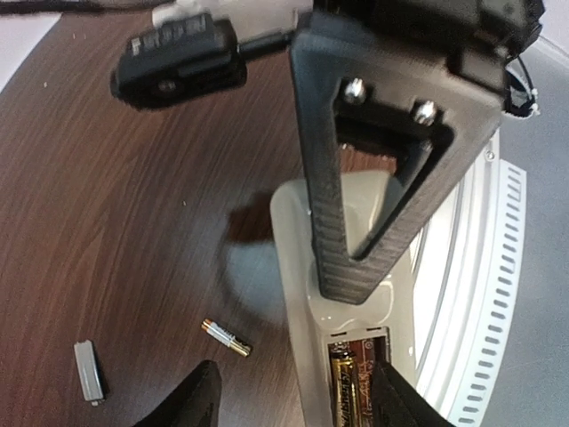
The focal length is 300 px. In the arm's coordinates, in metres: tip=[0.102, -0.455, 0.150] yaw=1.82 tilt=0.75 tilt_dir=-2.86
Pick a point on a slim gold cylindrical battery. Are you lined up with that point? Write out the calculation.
Slim gold cylindrical battery: at (344, 366)
Where the gripper would land, going straight down: (295, 372)
Gap right in the image ~ 0.018 m
Gap up in the image ~ 0.003 m
Image right, in the arm's axes = (cos(yaw), sin(yaw)) = (cos(1.82), sin(1.82)) = (-0.247, 0.969)
Image up, in the arm's axes = (-sin(yaw), cos(yaw)) = (-0.969, -0.247)
Move = gap right * image right + gap up * image up = 0.018 * (-0.247, 0.969) + 0.003 * (-0.969, -0.247) = (-0.007, 0.017) m
New position = tip + move = (0.102, -0.455) + (-0.007, 0.017) = (0.095, -0.438) m
Distance to move = sqrt((-0.007)**2 + 0.017**2) = 0.018 m
Lined up (within 0.02 m)? 0.018 < 0.02, so yes
